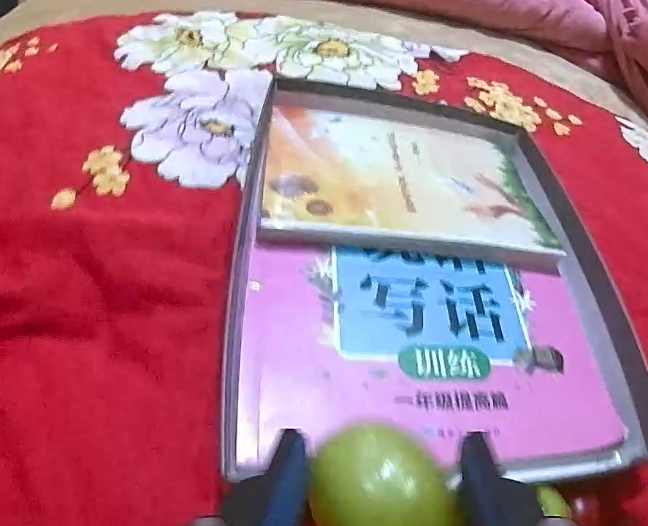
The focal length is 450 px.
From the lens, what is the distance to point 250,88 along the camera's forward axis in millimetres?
369

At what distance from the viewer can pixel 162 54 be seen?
38.1 cm

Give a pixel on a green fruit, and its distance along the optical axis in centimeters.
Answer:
[386,502], 9.8 centimeters

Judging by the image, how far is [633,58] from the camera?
57.6 centimetres

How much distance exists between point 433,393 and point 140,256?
173mm

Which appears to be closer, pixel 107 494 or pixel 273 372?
pixel 107 494

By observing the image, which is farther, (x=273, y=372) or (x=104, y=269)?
(x=104, y=269)

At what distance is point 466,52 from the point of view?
48.0cm

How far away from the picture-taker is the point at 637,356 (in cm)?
21.5

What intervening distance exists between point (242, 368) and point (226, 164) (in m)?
0.155

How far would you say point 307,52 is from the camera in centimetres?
43.5

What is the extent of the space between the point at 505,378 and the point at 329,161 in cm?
18.4

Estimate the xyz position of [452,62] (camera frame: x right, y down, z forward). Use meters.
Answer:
(0.139, -0.237, 0.473)

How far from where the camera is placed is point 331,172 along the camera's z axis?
0.987ft

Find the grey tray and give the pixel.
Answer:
(609, 296)

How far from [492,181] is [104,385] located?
30.1 cm

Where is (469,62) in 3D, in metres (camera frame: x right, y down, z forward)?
(0.160, -0.240, 0.473)

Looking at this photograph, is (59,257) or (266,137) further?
(266,137)

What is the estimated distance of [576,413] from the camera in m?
0.214
